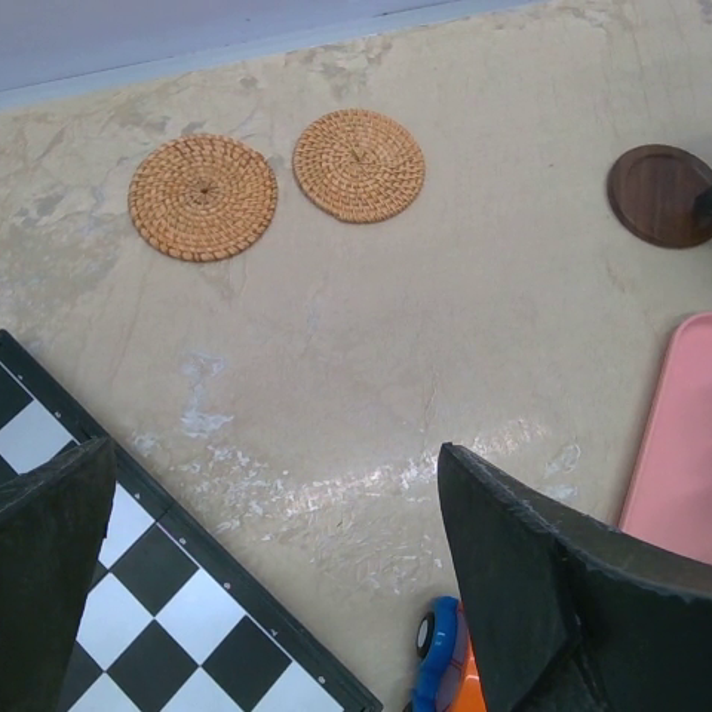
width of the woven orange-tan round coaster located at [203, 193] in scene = 11 cm.
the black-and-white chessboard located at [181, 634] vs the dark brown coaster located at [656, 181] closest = The black-and-white chessboard.
